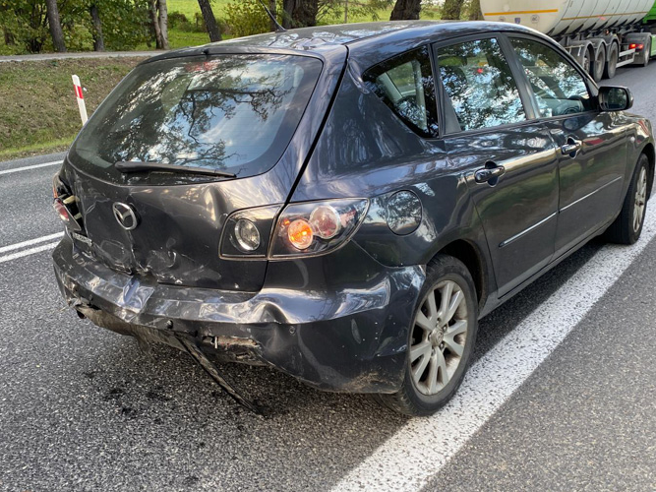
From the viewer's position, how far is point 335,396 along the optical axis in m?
3.00

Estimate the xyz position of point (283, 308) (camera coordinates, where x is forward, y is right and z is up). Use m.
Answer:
(2.34, -0.16, -0.23)

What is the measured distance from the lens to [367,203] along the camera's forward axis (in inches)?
93.0

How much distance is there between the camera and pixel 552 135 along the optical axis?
137 inches

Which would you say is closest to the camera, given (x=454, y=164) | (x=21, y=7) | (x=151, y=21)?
(x=454, y=164)

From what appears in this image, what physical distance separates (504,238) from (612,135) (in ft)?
5.25

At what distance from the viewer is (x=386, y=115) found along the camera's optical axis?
2631mm

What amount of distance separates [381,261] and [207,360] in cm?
82

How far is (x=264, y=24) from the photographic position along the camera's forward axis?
29389 millimetres

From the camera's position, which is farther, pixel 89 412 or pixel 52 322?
pixel 52 322

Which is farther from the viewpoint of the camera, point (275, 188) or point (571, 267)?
point (571, 267)

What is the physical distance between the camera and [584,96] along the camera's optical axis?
13.4ft

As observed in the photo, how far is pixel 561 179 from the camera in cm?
350

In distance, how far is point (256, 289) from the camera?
2.40 m

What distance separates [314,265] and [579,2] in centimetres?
1460

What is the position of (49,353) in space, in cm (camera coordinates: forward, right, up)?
(342, -151, -59)

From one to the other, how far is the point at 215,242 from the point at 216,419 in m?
0.89

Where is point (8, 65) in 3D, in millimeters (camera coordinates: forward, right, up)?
(16543, -8481, 4789)

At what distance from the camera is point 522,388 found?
3.01 metres

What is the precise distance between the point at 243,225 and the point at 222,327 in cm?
40

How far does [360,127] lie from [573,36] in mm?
15719

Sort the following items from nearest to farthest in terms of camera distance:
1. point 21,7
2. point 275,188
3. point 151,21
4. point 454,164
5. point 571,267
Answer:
1. point 275,188
2. point 454,164
3. point 571,267
4. point 21,7
5. point 151,21

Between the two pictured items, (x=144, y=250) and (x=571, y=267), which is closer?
(x=144, y=250)
